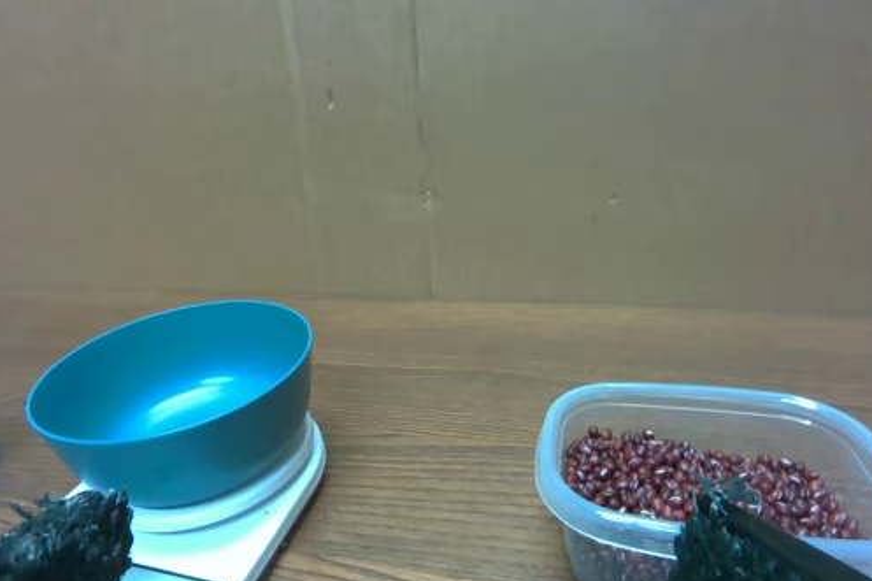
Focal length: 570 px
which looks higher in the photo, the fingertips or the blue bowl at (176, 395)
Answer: The blue bowl at (176, 395).
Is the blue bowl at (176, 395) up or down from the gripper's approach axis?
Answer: Down.
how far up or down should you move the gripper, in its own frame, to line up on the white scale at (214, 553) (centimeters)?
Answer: 17.8cm down.
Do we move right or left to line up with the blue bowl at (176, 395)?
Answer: Left.
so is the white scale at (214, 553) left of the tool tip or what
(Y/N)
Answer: Y.
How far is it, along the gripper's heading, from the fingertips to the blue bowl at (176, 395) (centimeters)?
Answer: Around 28.1cm.
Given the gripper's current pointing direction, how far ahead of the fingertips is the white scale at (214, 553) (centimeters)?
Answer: Around 15.6cm.
